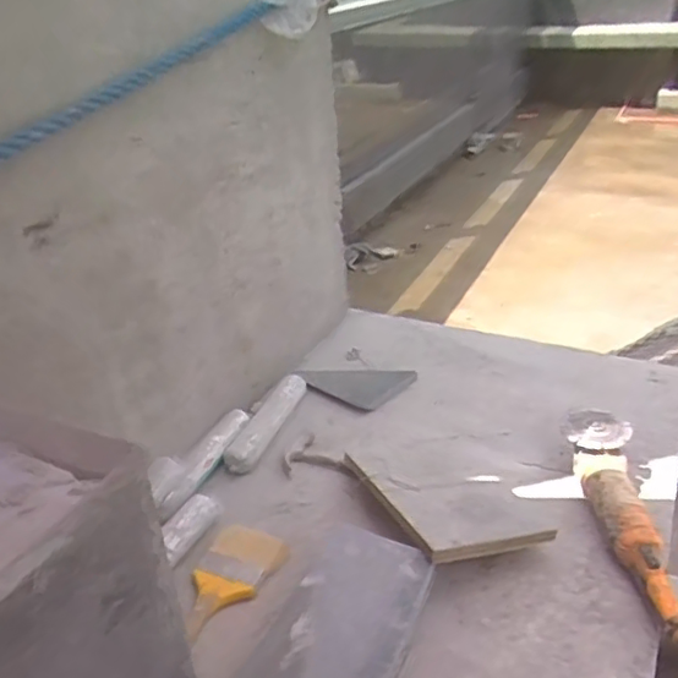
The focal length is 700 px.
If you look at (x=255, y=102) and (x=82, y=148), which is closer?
(x=82, y=148)

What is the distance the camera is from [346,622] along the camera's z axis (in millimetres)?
819

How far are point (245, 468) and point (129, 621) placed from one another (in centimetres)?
59.1

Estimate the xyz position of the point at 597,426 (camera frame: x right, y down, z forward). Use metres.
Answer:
(0.418, 0.141, 1.135)

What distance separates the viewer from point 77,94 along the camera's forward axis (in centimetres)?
84.9

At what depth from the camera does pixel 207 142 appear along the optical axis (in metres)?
1.185

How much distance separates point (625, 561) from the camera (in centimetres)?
98.0

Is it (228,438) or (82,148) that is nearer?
(82,148)

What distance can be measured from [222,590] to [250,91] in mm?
799

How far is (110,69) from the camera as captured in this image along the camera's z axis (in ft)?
2.896

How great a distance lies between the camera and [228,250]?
1243 millimetres

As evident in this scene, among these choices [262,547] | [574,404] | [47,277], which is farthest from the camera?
[574,404]

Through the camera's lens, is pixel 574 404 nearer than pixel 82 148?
No

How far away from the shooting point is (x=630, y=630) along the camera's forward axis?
0.904 meters

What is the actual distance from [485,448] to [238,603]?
1.670 ft

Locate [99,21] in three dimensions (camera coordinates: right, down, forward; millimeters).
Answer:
(-289, -384, 851)

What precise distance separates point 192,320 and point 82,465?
0.559m

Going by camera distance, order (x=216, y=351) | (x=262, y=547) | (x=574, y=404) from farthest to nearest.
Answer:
1. (x=574, y=404)
2. (x=216, y=351)
3. (x=262, y=547)

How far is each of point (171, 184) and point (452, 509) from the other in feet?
2.076

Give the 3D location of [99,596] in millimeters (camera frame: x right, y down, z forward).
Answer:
(-195, 210, 574)

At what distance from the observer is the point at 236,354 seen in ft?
4.247

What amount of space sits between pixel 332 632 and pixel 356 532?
0.568 ft

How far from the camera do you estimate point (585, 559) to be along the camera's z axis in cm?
100.4
